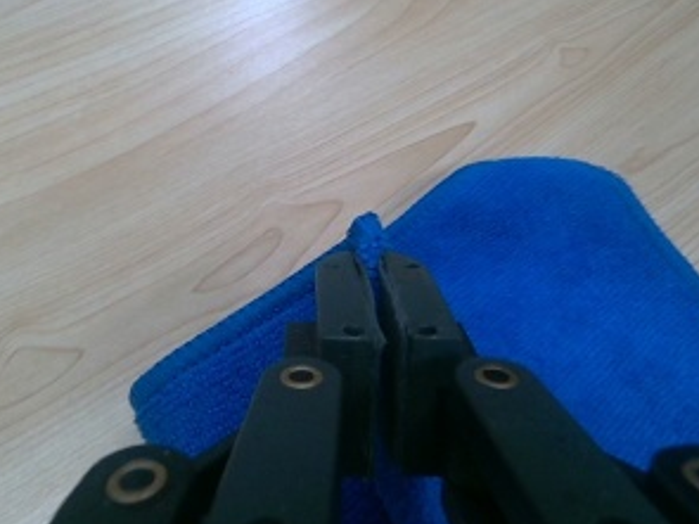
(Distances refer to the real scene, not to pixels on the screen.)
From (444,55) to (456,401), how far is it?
203 mm

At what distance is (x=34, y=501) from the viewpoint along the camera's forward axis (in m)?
0.13

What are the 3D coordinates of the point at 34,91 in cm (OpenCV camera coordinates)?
(-12.5, -6.8, 19.5)

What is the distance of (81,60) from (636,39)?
0.855 feet

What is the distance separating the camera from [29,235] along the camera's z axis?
16.4cm

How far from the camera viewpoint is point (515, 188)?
181 mm

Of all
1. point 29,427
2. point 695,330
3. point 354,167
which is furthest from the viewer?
point 354,167

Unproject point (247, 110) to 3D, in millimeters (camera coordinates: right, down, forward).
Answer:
(-41, -61, 205)

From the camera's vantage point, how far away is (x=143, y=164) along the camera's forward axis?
185mm

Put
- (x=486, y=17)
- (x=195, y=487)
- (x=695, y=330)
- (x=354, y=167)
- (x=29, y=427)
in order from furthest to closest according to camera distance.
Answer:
(x=486, y=17)
(x=354, y=167)
(x=695, y=330)
(x=29, y=427)
(x=195, y=487)

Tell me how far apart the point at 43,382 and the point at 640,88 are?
27.0cm

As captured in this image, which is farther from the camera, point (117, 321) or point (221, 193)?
point (221, 193)

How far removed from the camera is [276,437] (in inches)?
2.36

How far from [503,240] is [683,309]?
0.196 feet

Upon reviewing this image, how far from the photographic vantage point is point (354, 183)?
0.638ft

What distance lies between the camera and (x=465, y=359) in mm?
78

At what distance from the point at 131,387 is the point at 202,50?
0.15 meters

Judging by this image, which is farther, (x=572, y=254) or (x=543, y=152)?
(x=543, y=152)

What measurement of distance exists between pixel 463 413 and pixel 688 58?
10.69 inches

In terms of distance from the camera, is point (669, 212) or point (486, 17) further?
point (486, 17)

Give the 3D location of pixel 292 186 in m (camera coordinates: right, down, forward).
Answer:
(-0.021, -0.028, 0.190)

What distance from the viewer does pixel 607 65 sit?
25.1 cm

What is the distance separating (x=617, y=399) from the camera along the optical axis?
0.15 metres
